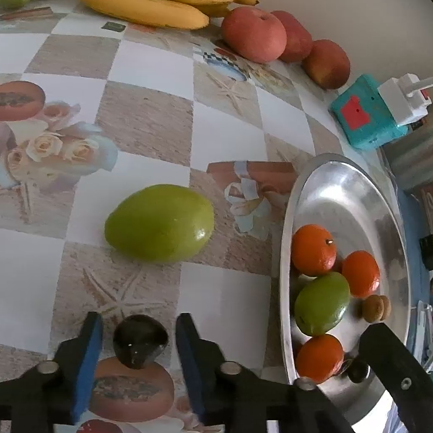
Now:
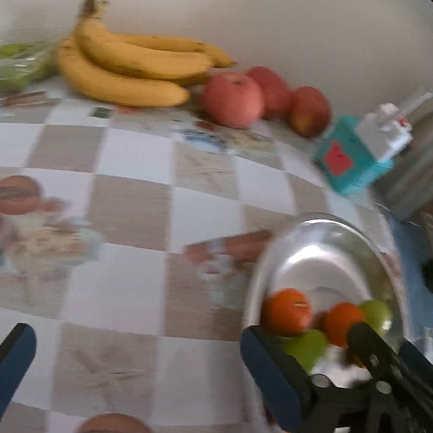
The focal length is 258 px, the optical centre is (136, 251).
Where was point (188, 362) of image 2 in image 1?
[212, 294]
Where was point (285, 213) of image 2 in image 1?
[306, 151]
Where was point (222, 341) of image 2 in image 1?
[248, 273]
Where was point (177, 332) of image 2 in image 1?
[201, 258]
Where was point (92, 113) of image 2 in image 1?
[104, 27]
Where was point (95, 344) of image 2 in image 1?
[107, 269]
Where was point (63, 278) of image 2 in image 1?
[69, 190]
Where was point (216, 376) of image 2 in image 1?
[241, 312]
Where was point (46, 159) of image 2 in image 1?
[51, 66]
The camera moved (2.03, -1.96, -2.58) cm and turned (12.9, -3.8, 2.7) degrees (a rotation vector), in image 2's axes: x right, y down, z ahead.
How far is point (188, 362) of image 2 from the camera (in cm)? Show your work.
In image 1: (212, 294)
Lens distortion: too large to triangulate
Depth by eye ≈ 15.6 cm
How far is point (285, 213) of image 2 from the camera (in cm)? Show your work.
In image 1: (306, 151)
Lens distortion: too large to triangulate
Depth by eye ≈ 21.7 cm
